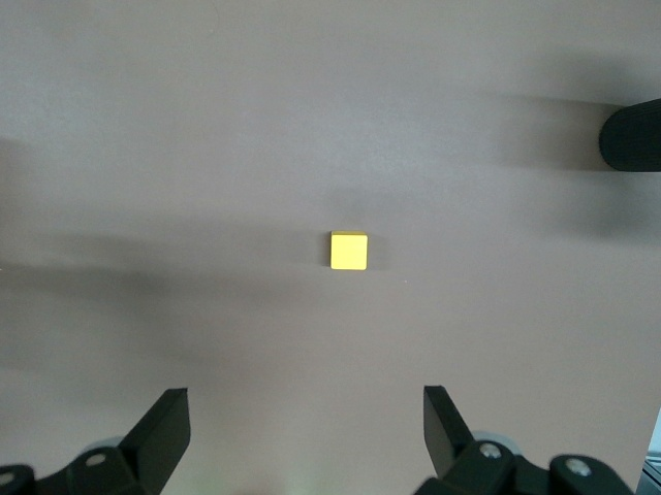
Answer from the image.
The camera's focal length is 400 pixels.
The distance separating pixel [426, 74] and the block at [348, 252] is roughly 0.275 metres.
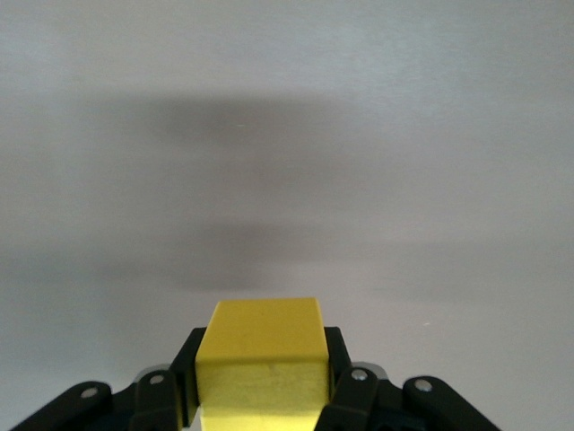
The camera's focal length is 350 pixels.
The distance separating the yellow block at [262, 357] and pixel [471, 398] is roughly 0.297 metres.
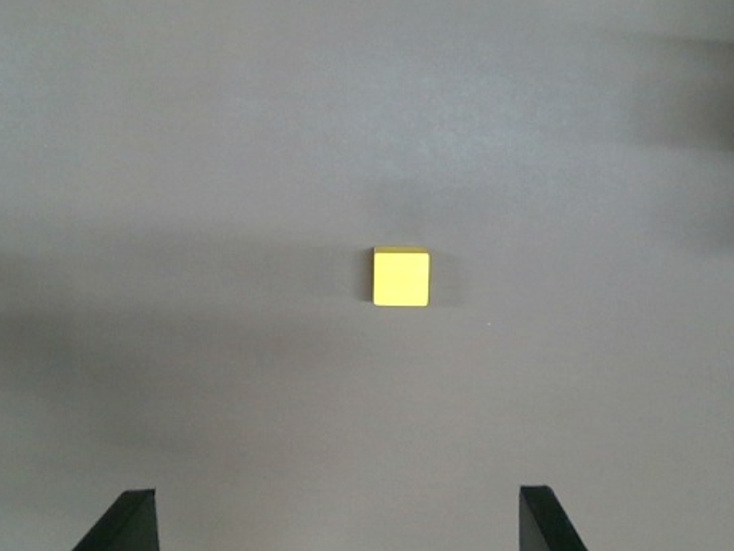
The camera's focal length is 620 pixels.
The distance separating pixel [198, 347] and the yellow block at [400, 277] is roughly 0.217 metres.
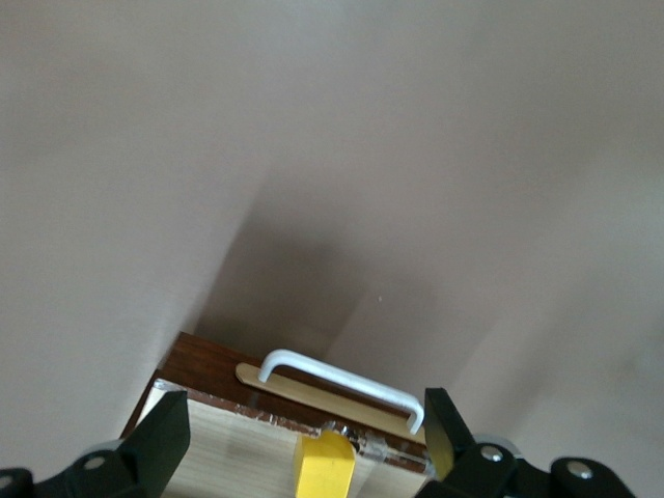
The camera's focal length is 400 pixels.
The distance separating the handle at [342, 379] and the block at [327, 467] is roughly 0.084 metres.
